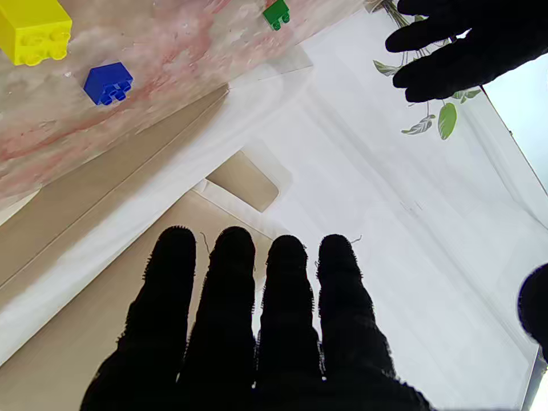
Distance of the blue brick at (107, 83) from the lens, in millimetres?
288 mm

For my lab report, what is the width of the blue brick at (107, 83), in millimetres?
46 mm

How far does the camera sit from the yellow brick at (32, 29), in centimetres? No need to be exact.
17 cm

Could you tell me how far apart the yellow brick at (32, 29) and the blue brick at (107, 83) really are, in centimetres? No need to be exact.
12 cm

